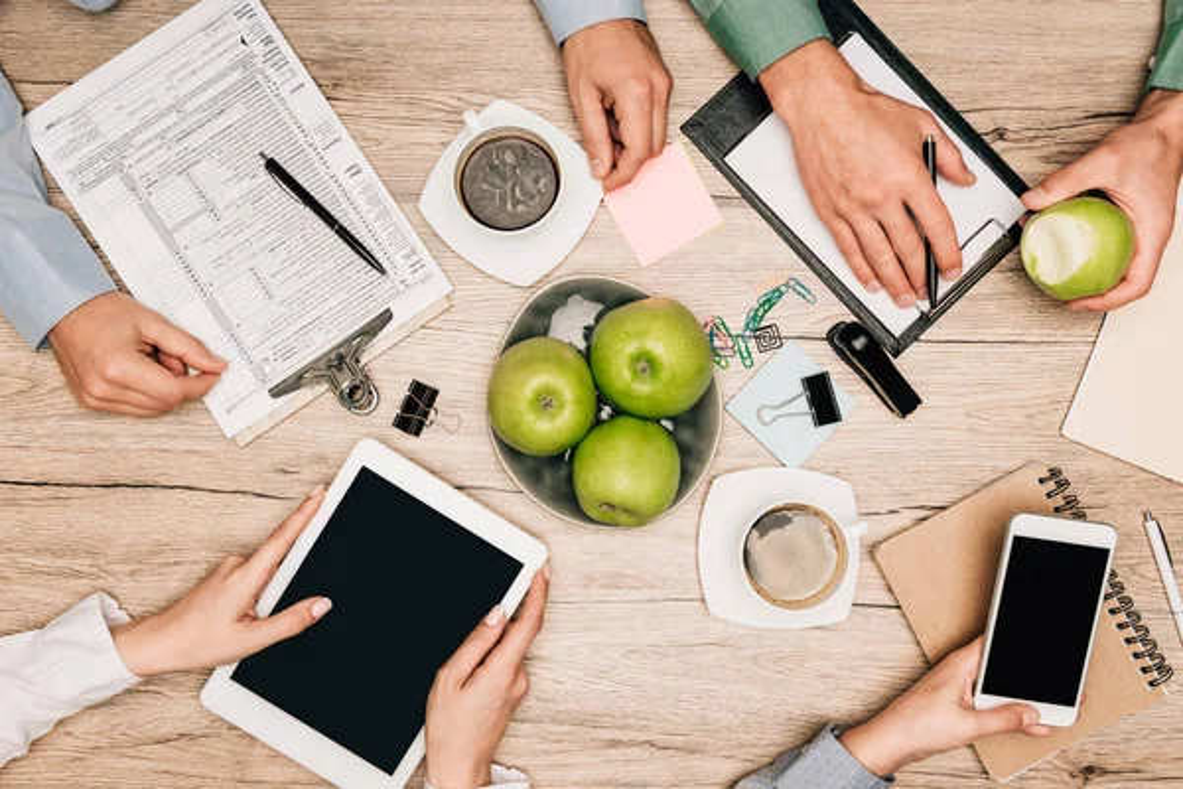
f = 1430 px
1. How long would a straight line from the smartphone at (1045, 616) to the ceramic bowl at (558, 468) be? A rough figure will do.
about 378 mm
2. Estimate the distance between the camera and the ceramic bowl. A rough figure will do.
about 1058 mm
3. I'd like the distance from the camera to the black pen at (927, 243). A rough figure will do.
about 1081 mm
